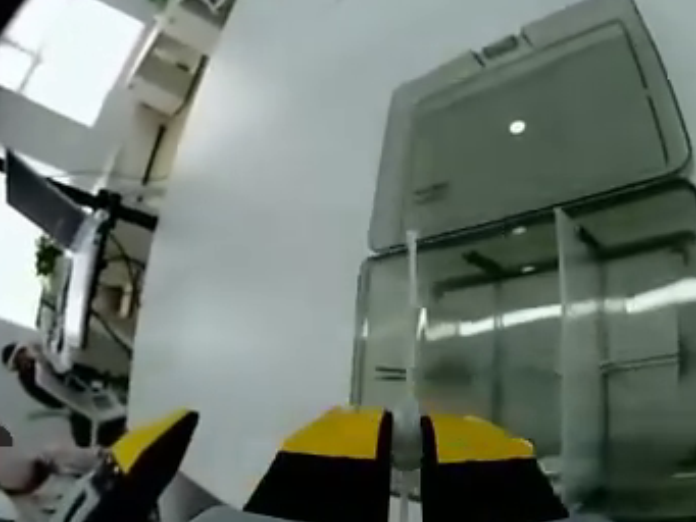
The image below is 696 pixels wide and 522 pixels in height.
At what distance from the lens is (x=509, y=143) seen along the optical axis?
19.1 cm

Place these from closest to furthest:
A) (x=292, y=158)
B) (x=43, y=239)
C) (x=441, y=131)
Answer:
(x=441, y=131) < (x=292, y=158) < (x=43, y=239)

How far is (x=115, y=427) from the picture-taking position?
1.92 m

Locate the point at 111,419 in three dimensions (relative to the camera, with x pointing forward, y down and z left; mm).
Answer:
(1908, 840, 1254)

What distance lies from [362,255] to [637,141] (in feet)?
0.64

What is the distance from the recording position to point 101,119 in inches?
161.93

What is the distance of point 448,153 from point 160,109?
4946 millimetres

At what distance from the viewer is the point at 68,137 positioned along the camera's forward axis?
3.91 meters

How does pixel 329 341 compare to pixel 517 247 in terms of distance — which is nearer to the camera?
pixel 517 247

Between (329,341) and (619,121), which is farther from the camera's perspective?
(329,341)

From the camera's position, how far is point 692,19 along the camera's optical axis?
14.4 centimetres

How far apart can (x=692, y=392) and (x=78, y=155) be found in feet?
16.75

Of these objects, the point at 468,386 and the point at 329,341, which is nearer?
the point at 468,386

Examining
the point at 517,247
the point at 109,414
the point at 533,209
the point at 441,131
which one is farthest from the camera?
the point at 109,414

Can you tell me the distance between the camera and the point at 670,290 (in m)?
0.14

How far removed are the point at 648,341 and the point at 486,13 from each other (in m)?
0.25

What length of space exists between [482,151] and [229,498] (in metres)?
0.37

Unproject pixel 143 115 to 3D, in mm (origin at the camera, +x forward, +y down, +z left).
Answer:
(4402, -1603, 2416)

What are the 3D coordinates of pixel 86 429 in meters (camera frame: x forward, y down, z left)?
(2.015, 0.985, 1.521)

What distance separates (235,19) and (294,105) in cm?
59.2

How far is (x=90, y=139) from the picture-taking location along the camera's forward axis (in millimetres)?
4058

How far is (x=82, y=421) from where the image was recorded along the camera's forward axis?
6.762 ft

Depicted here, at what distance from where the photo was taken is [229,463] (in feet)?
1.20
